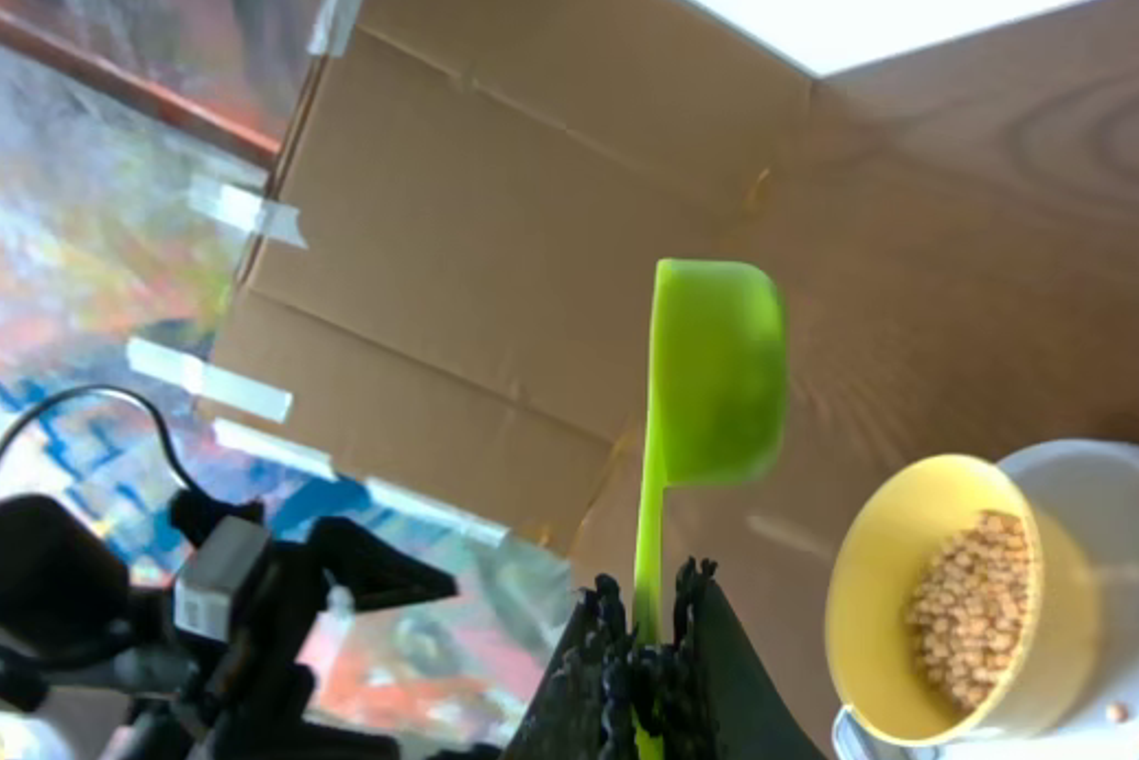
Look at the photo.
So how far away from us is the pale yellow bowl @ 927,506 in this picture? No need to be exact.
34 centimetres
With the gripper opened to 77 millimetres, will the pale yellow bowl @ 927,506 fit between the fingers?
nope
